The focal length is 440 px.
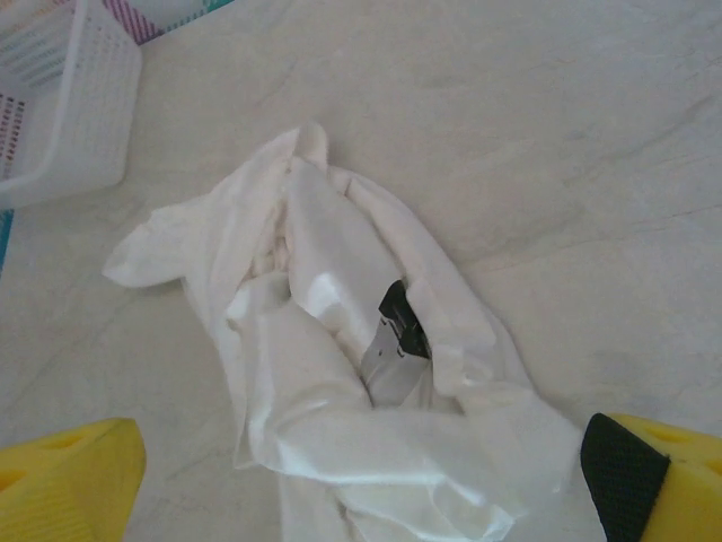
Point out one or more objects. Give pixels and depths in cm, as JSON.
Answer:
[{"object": "dark label", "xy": [401, 320], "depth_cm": 30.3}]

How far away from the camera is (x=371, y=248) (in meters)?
0.32

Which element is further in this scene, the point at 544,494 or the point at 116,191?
the point at 116,191

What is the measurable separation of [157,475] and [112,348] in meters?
0.16

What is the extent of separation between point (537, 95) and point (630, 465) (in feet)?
1.00

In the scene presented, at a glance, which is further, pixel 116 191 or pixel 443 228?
pixel 116 191

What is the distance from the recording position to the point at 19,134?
70.0 centimetres

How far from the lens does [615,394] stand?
263mm

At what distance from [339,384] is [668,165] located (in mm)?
248

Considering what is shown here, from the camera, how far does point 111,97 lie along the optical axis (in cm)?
52.1

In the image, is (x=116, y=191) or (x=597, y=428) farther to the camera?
(x=116, y=191)

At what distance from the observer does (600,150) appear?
11.53 inches

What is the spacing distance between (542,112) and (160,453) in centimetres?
45.4

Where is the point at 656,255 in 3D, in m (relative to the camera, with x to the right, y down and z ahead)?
(0.182, -0.010, 0.266)

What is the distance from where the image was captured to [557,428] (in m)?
0.26

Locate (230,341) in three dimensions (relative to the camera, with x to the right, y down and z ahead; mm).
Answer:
(-101, 56, 357)

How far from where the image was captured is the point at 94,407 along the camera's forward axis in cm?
49.9

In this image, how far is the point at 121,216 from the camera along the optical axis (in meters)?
0.54
